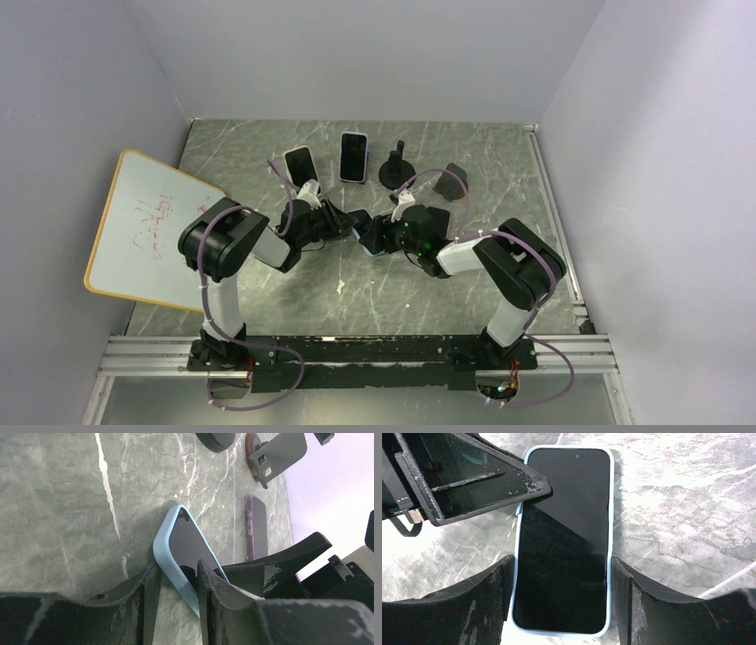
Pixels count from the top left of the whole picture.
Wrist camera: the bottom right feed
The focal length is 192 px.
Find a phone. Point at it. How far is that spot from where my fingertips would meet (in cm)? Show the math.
Where the fingertips would meet: at (564, 562), depth ≈ 14.9 cm
Phone: at (567, 535), depth ≈ 14.7 cm
Ahead = object depth - fingertip depth = 14.7 - 14.9 = -0.2 cm
Right of the fingertips ≈ 0.2 cm
Down from the fingertips ≈ -2.1 cm
Straight-line distance = sqrt(ahead^2 + right^2 + down^2) = sqrt((-0.2)^2 + 0.2^2 + (-2.1)^2) = 2.1 cm
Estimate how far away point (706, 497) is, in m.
0.13
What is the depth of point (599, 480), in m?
0.15
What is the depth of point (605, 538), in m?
0.14
